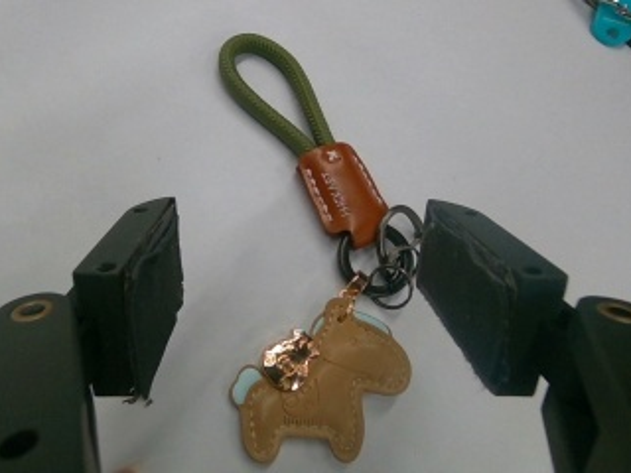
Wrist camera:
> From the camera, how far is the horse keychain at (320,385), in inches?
5.3 in
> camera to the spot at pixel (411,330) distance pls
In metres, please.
0.157 m
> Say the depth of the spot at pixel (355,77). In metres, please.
0.195 m
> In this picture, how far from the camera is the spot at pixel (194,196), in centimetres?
15.3 cm
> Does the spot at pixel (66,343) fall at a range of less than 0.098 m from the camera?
Yes
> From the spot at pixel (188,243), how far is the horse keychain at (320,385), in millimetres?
65 mm
